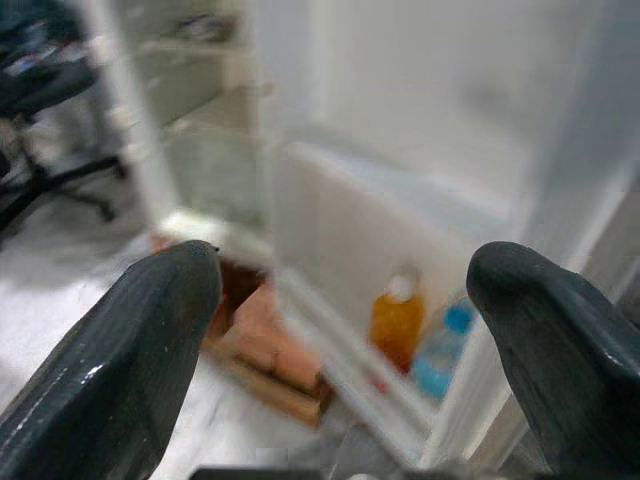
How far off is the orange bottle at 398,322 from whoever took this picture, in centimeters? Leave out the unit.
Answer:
51.5
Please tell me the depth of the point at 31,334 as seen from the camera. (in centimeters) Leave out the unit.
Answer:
101.8
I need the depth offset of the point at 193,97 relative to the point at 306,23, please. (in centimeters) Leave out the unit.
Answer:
50.9
